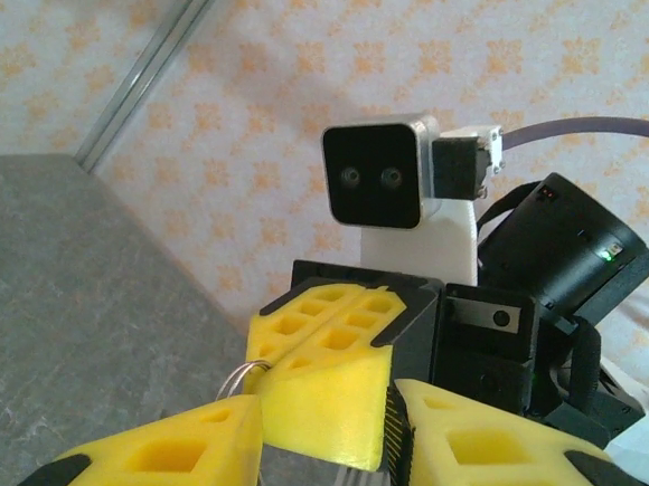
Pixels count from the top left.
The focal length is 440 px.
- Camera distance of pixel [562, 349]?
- ~9.5 in.
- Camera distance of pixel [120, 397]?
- ~20.0 in.
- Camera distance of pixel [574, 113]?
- ~23.6 in.
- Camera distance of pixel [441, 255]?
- ~7.1 in.
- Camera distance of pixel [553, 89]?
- ~23.6 in.
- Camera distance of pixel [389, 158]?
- ~6.4 in.
